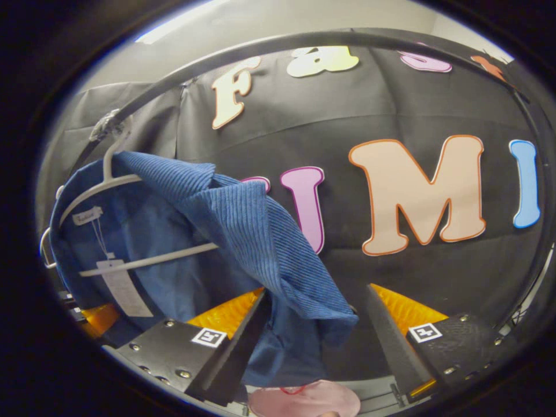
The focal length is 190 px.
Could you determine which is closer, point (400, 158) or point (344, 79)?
point (400, 158)

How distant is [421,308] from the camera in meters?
0.07

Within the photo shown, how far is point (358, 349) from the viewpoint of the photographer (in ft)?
1.37

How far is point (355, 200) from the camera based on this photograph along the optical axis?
0.41 metres

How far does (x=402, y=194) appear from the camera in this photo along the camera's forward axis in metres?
0.34

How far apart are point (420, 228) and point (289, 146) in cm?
41.0

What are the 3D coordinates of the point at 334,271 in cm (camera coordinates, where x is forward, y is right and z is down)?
(46.0, 14.8, 19.7)

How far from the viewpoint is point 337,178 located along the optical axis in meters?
0.42

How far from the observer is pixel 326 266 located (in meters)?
0.47

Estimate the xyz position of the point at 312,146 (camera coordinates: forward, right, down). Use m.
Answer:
(0.442, 0.082, -0.181)

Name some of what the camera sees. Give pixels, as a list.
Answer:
- hanger (139, 260)
- paper tag (121, 290)
- sweater (267, 249)

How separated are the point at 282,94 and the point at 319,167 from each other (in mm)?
307

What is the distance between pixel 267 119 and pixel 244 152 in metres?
0.13

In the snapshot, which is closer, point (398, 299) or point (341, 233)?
point (398, 299)

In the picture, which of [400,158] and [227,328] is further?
[400,158]

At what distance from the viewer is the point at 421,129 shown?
11.93 inches

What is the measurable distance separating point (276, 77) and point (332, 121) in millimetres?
308

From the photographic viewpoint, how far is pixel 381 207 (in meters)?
0.37
